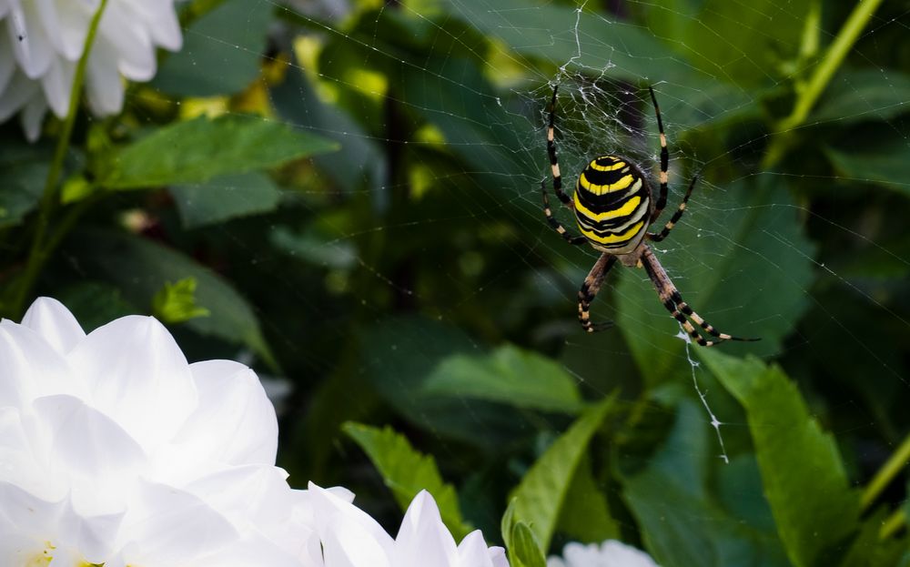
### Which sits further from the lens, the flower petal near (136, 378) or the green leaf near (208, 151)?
the green leaf

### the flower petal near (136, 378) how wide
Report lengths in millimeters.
21 mm

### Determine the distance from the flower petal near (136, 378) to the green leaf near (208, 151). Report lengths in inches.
4 in

